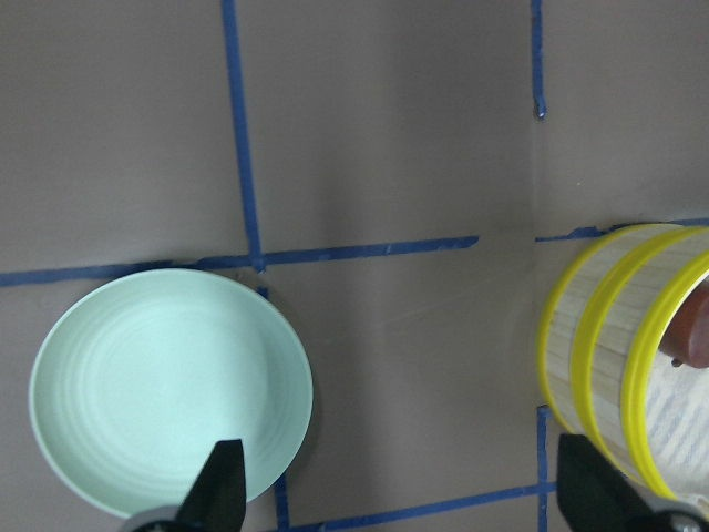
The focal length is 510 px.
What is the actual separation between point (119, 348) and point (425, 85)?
0.32 metres

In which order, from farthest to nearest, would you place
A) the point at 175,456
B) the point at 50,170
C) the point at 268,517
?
the point at 268,517 → the point at 175,456 → the point at 50,170

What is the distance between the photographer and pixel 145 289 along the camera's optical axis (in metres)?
0.38

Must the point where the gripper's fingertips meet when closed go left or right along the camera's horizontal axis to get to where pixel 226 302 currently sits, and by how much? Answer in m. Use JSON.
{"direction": "left", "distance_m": 0.114}

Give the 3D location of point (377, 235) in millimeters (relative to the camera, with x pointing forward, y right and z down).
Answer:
(424, 16, -27)

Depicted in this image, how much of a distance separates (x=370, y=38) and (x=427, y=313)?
0.23m

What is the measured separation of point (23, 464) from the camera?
0.40m

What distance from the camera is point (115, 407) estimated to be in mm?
400

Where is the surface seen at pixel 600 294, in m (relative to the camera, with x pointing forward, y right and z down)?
(0.396, 0.187, 0.020)

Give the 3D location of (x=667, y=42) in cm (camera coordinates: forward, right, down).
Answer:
(44.9, 27.2, -19.8)

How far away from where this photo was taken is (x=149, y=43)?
37.4 centimetres

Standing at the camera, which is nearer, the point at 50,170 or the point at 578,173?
the point at 50,170

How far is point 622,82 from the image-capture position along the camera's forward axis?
1.463ft

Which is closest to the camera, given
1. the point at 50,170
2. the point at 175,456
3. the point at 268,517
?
the point at 50,170

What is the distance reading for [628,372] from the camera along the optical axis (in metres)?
0.34

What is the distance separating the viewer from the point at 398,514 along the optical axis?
1.514ft

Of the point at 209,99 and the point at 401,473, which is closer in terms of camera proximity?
the point at 209,99

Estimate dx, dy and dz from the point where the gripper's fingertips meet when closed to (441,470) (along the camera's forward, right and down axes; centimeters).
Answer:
(30.3, 6.3, 12.5)

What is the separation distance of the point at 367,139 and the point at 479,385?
236 mm

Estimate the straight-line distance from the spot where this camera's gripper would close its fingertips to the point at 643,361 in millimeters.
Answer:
249

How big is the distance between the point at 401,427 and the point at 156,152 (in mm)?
302

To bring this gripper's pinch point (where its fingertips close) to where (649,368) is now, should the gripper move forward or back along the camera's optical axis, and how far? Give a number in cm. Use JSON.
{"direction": "forward", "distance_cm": 17.6}

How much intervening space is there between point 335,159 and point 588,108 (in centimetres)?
22.6

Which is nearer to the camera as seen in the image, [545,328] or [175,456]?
[175,456]

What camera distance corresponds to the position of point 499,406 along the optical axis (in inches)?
18.30

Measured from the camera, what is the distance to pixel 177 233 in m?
0.39

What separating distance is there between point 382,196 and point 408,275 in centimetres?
6.9
